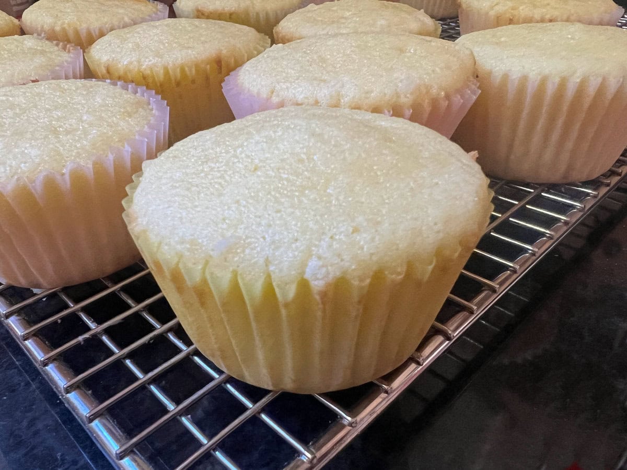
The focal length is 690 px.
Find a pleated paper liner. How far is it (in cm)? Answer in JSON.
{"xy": [302, 314], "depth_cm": 12.9}
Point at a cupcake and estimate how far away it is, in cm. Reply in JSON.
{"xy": [310, 242], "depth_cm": 12.6}
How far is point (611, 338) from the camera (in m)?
0.17
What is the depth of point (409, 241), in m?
0.13
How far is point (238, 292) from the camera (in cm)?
12.8
